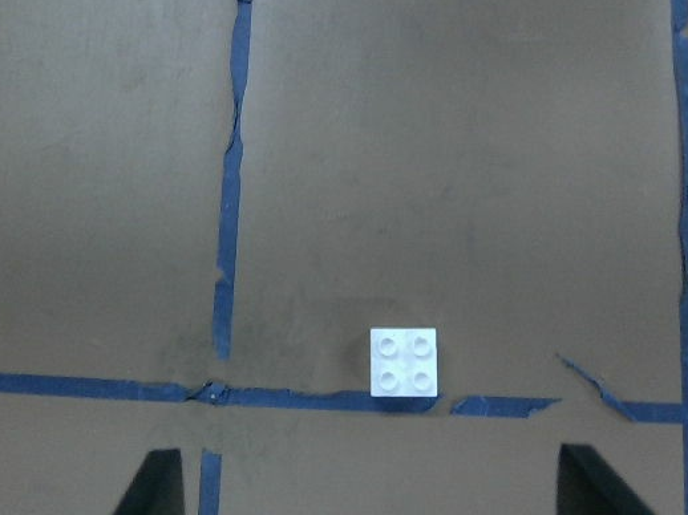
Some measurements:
Seen from the camera, the spot at 283,85 lies at a depth of 33 cm.
From the spot at 363,394 to the spot at 283,85 it is 17 cm.
Along the camera's viewing axis, the spot at 534,147 is 33 cm out.
Looking through the camera, the spot at 392,469 is about 31 cm away.
The Euclidean distance from the spot at 126,33 to the spot at 263,341 measures 19 cm.
In this image, the depth of the spot at 65,173 is roughly 33 cm.
The distance of the spot at 392,469 from the spot at 65,173 is about 23 cm.
